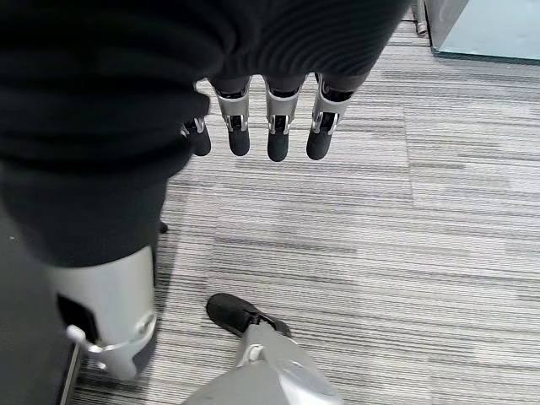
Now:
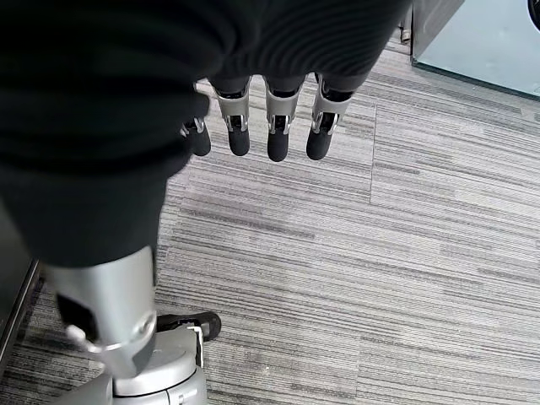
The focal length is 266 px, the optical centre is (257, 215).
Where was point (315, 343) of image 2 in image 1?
[376, 370]
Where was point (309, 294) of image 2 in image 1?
[360, 315]
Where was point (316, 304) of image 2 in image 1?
[371, 325]
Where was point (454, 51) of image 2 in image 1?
[479, 34]
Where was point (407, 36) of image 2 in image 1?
[424, 28]
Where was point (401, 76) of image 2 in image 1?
[424, 69]
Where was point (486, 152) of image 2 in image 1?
[538, 133]
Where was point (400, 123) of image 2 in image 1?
[432, 117]
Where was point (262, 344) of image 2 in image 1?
hidden
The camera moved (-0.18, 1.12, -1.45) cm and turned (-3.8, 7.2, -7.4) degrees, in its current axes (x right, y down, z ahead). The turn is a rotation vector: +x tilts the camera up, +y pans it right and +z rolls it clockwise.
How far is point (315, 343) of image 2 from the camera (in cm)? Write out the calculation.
Same point in image 1: (376, 370)
Lens distortion: small
Without the rotation = (376, 370) rotated by (3.8, -7.2, 7.4) degrees = (317, 352)
Disparity in y = 352 − 343 = 9 px, too small to triangulate
Estimated depth ≈ 53.9 cm
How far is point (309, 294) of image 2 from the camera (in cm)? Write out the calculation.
Same point in image 1: (360, 315)
Lens distortion: small
Without the rotation = (360, 315) rotated by (3.8, -7.2, 7.4) degrees = (310, 302)
Disparity in y = 302 − 294 = 8 px, too small to triangulate
Estimated depth ≈ 56.6 cm
